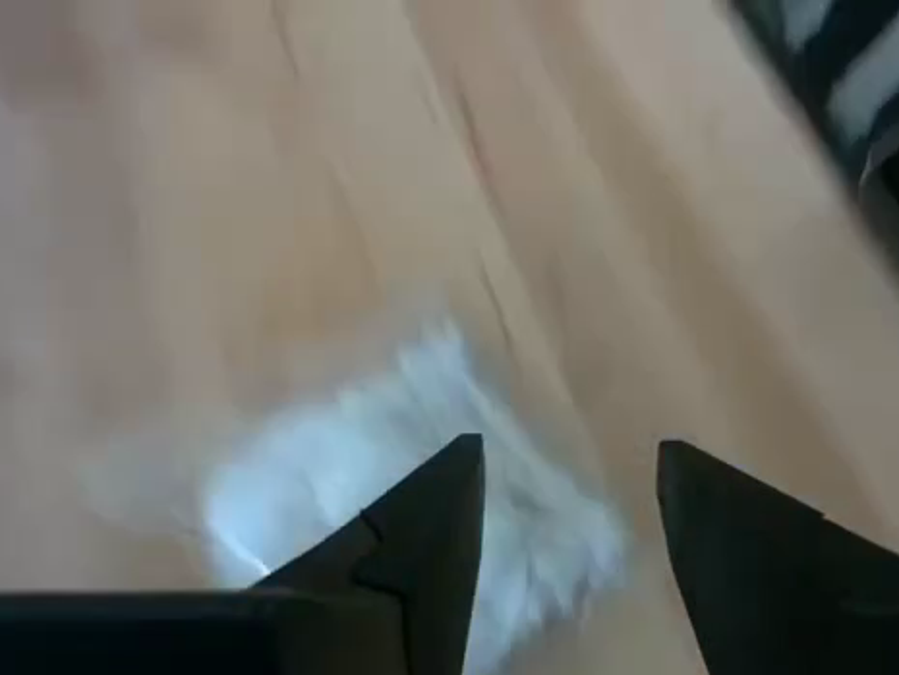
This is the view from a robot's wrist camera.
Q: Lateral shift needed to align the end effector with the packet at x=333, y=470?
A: Around 57 millimeters to the left.
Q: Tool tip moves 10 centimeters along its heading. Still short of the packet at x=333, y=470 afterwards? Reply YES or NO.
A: NO.
